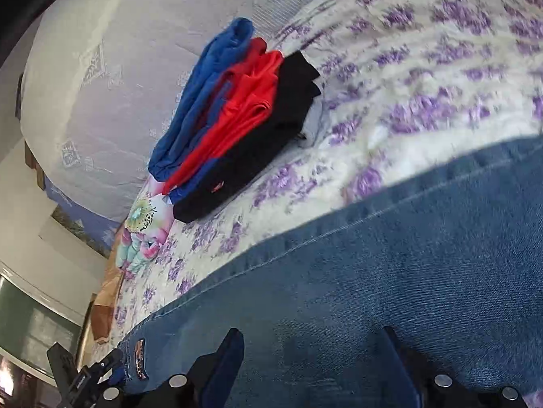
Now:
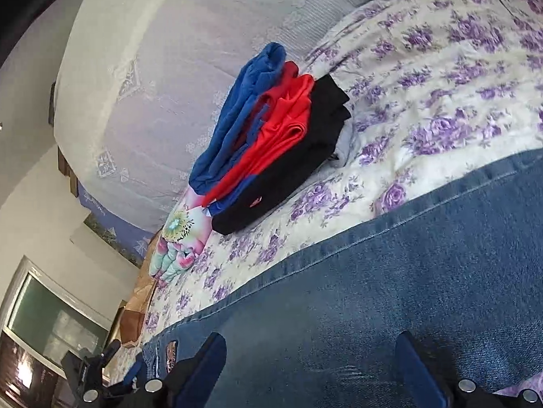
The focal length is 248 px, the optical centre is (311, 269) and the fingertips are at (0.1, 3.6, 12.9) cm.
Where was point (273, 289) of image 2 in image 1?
[236, 284]
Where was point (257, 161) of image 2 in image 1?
[218, 143]
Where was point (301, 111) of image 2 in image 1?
[267, 88]
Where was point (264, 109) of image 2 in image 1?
[227, 87]
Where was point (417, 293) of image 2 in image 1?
[398, 298]
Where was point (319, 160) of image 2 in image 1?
[285, 140]
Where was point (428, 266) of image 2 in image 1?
[411, 268]
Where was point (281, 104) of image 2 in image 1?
[246, 81]
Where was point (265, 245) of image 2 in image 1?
[228, 234]
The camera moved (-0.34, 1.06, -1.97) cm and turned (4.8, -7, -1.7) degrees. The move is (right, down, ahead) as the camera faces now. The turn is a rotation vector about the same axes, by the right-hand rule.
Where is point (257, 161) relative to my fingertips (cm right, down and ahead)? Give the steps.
In image 1: (218, 143)
Lens distortion: too large to triangulate
Estimated depth ≈ 30.0 cm
Right of the camera ≈ -7.2 cm
Down from the camera ≈ -14.2 cm
From the fingertips = (right, down, depth) − fingertips = (-7.2, -14.2, 30.0) − (0.1, 3.6, 12.9) = (-7.3, -17.8, 17.1) cm
Between the fingers? no
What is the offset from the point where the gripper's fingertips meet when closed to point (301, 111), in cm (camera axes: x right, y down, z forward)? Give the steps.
In image 1: (267, 88)
Lens distortion: too large to triangulate
Estimated depth ≈ 26.1 cm
Right of the camera ≈ -1.3 cm
Down from the camera ≈ -19.4 cm
From the fingertips = (right, down, depth) − fingertips = (-1.3, -19.4, 26.1) − (0.1, 3.6, 12.9) = (-1.4, -23.0, 13.2) cm
Between the fingers? no
